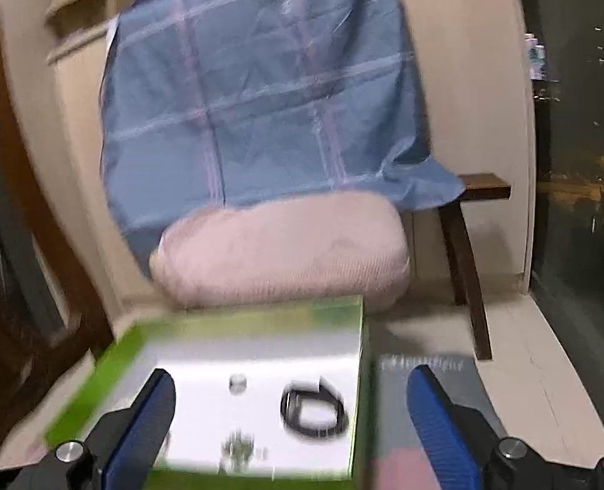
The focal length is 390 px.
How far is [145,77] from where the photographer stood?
1.029m

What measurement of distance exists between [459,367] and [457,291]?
0.869 metres

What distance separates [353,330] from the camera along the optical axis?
0.385 m

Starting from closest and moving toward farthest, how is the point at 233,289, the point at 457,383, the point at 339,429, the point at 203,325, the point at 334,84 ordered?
the point at 339,429 → the point at 457,383 → the point at 203,325 → the point at 233,289 → the point at 334,84

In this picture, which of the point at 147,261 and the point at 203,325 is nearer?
the point at 203,325

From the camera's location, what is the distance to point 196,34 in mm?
969

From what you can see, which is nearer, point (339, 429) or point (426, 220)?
point (339, 429)

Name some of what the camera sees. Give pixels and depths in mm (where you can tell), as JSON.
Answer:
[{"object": "black band", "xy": [313, 414]}, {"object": "blue checked cloth", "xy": [262, 86], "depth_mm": 1008}, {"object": "puffy pink pillow", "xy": [281, 255], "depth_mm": 512}]

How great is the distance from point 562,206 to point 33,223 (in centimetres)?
121.1

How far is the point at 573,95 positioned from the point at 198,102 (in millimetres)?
1043

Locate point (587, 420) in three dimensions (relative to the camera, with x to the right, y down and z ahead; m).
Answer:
(0.666, 0.388, 0.636)

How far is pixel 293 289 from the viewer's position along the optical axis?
449mm

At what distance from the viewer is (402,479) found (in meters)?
0.244

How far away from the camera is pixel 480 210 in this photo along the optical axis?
3.555 ft

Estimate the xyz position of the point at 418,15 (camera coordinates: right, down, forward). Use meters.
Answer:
(0.322, -0.641, 0.896)

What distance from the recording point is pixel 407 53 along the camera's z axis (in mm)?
913

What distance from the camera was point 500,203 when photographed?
1.062m

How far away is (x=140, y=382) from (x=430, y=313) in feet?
3.213
